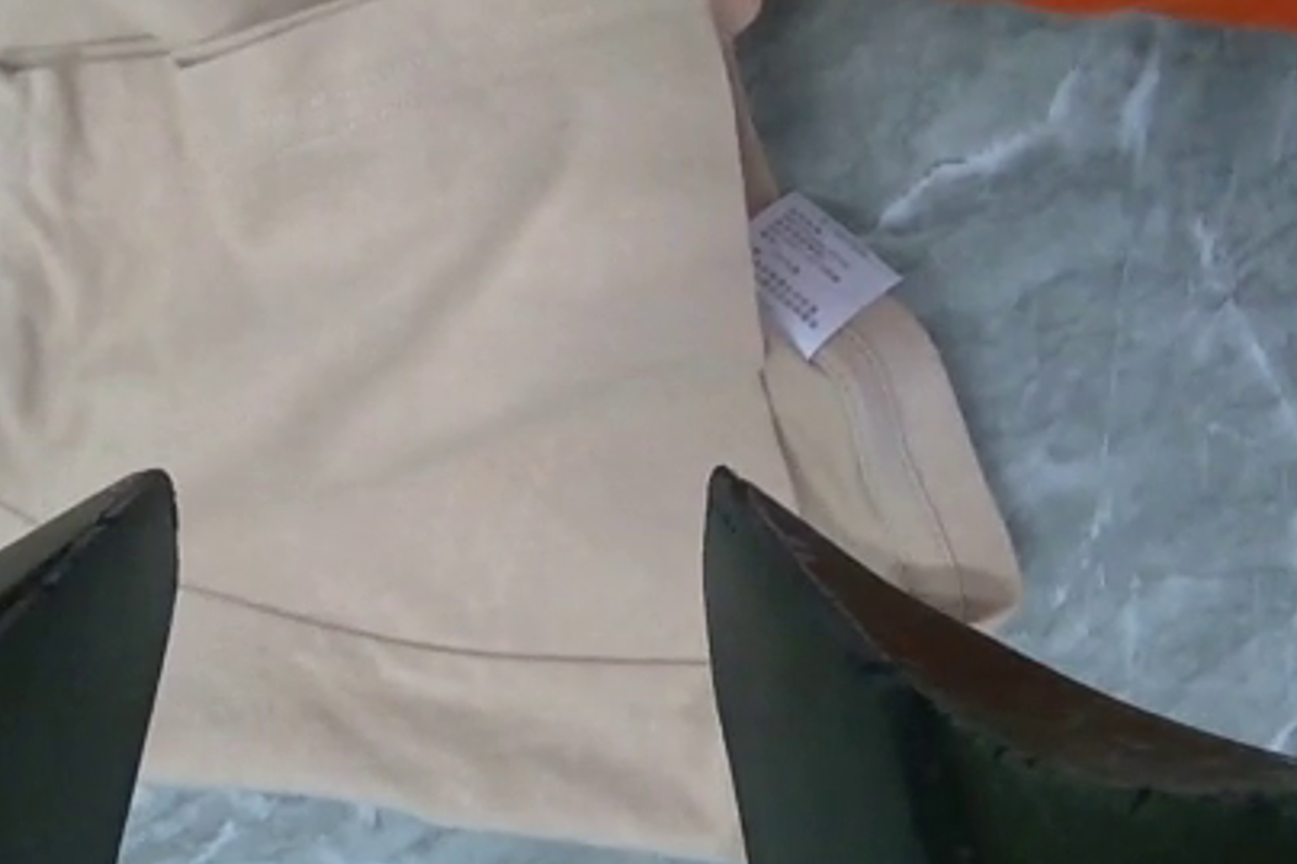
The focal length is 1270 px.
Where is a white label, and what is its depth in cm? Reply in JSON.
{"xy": [820, 274], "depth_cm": 26.5}
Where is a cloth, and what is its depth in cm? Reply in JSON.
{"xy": [341, 223], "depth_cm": 28.7}
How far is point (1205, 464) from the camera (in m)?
0.28
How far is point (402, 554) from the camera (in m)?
0.30
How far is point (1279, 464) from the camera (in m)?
0.28
